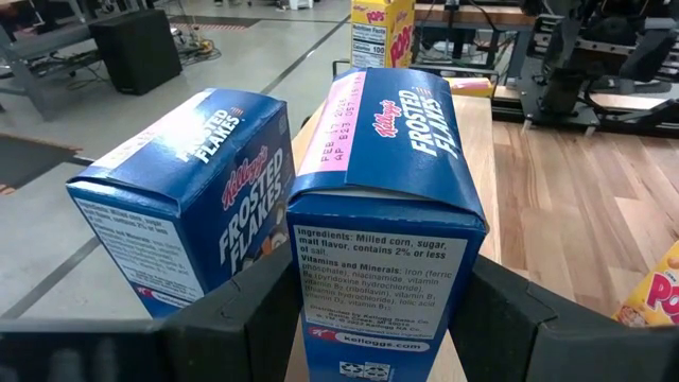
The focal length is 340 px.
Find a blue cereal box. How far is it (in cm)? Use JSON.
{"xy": [387, 221], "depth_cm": 7.0}
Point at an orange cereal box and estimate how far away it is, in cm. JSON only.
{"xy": [649, 309], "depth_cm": 30.0}
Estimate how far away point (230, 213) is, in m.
0.119
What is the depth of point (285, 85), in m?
3.105
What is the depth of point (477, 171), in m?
0.304
